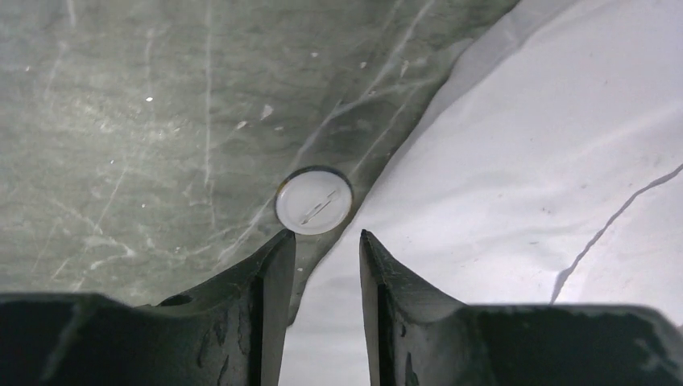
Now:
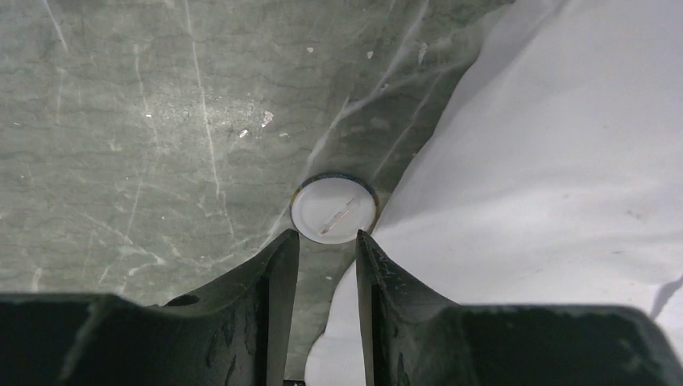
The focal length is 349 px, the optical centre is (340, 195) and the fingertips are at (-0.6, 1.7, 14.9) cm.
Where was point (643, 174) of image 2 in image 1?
[553, 178]
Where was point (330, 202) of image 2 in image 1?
[313, 194]
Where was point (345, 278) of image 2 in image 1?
[317, 270]
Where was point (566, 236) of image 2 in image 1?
[498, 229]
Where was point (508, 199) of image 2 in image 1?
[459, 196]
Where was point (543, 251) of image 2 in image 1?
[480, 242]
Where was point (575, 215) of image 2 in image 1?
[506, 211]
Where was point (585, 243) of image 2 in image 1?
[511, 235]
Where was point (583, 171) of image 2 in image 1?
[514, 174]
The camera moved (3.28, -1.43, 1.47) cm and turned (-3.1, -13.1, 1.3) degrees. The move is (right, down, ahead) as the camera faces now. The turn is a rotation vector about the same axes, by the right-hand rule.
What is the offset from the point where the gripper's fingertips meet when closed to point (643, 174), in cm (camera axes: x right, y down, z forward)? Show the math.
Same point in image 1: (553, 178)
Lens distortion: small
With the camera's turn undone = (553, 178) rotated by (3.1, 13.1, -1.3) degrees = (684, 147)
Disparity in x = 684 - 643 = 41 px
Pixels from centre = 684 - 340 = 344 px
Depth = (focal length * move right - pixels from centre * move ahead) / disparity = (349 * 3.28 - 344 * 1.47) / 41 = (1144.72 - 505.68) / 41 = 639.04 / 41 = 15.6 cm
Right of the camera: about 13.8 cm
Down from the camera: about -0.9 cm
From the fingertips = (right, down, depth) - fingertips = (13.8, -0.9, 15.6) - (-0.6, 1.7, 14.9) = (14.4, -2.6, 0.7) cm
Between the fingers? no
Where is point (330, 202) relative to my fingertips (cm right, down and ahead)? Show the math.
Same point in image 1: (313, 194)
Lens distortion: small
With the camera's turn undone = (313, 194) rotated by (3.1, 13.1, -1.3) degrees = (393, 175)
Disparity in x = 393 - 330 = 63 px
Pixels from centre = 393 - 340 = 53 px
Depth = (focal length * move right - pixels from centre * move ahead) / disparity = (349 * 3.28 - 53 * 1.47) / 63 = (1144.72 - 77.91) / 63 = 1066.81 / 63 = 16.9 cm
Right of the camera = (x - centre x) * depth / focal length = (330 - 340) * 16.9 / 349 = -0.5 cm
Down from the camera = (y - centre y) * depth / focal length = (202 - 195) * 16.9 / 349 = 0.3 cm
From the fingertips = (right, down, depth) - fingertips = (-0.5, 0.3, 16.9) - (-0.6, 1.7, 14.9) = (0.1, -1.4, 2.0) cm
Between the fingers? no
